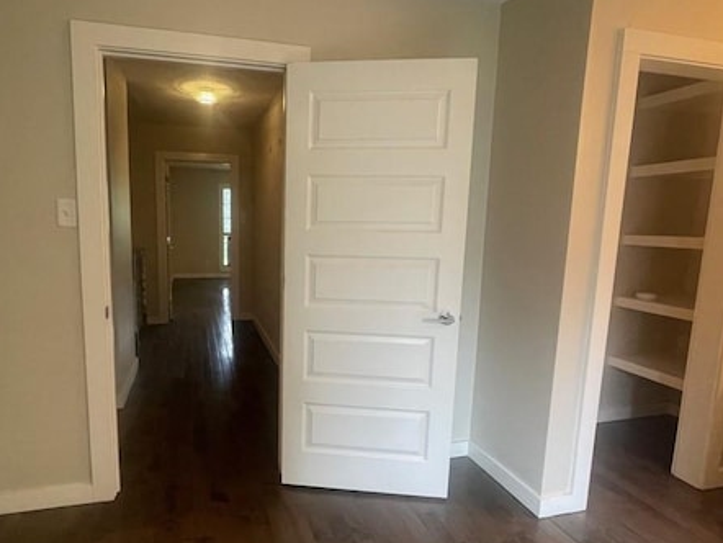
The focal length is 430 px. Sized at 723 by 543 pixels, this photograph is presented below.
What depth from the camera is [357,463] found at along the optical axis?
221 cm

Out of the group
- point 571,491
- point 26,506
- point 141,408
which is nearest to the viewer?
point 26,506

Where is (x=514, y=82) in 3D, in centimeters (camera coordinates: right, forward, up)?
(73, 231, 94)

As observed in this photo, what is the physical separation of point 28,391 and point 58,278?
21.1 inches

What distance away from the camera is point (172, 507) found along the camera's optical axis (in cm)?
195

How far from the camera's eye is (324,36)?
2.08m

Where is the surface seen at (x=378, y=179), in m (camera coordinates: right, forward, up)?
(0.06, 2.03, 0.42)

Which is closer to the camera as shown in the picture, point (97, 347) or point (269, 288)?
point (97, 347)

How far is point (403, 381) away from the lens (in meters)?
2.18

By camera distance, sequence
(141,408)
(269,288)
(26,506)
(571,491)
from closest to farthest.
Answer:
(26,506), (571,491), (141,408), (269,288)

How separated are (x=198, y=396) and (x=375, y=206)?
83.7 inches

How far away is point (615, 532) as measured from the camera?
2.16 meters

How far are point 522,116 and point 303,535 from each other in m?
2.19

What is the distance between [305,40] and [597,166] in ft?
4.65

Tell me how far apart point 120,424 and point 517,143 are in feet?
9.45

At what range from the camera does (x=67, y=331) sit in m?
1.79

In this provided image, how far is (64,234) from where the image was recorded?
5.68 feet

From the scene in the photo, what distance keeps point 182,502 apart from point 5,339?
1.11 m

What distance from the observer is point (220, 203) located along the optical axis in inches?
355

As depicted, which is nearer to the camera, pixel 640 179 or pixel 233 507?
pixel 233 507

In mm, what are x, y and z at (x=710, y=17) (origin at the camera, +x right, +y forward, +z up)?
(1481, 2145, 1103)

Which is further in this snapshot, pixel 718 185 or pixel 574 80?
pixel 718 185

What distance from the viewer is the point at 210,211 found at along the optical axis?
8.99 m
